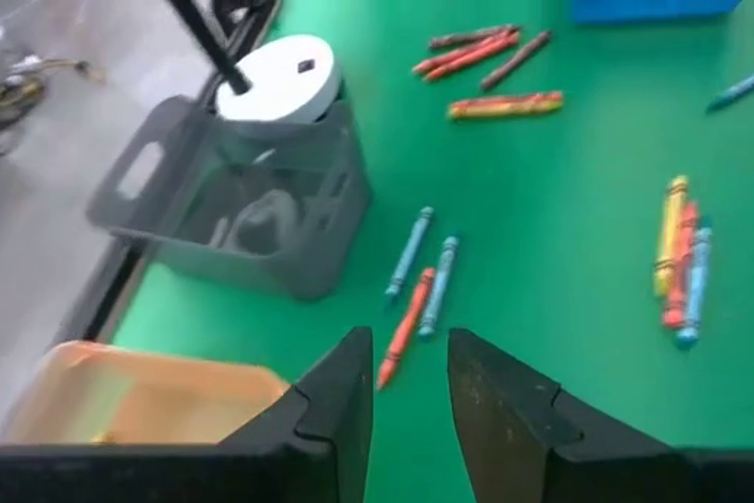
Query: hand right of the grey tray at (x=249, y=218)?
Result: Yes.
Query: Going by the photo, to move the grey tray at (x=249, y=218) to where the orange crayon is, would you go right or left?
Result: Right.
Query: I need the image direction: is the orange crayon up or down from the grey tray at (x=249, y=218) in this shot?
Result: Down.
